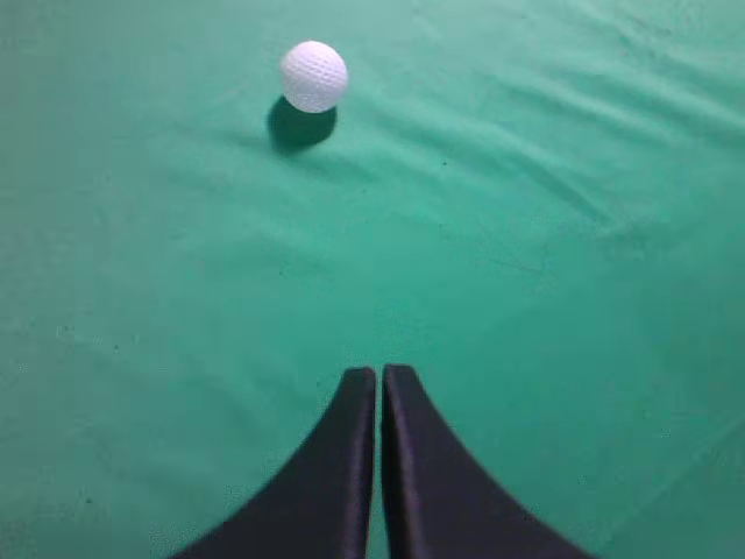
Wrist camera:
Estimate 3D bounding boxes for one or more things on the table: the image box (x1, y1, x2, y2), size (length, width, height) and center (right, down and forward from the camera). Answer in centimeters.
- white golf ball: [281, 41, 348, 113]; [3.6, 3.2, 3.8]; [-3.3, -11.3, 33.4] cm

